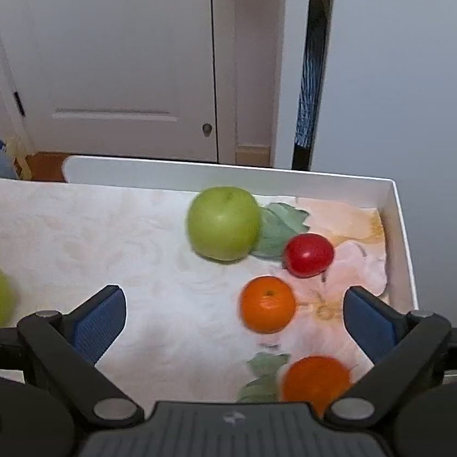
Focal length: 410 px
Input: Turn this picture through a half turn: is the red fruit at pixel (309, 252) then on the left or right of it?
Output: left
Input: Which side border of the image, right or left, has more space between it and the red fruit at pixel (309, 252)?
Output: left
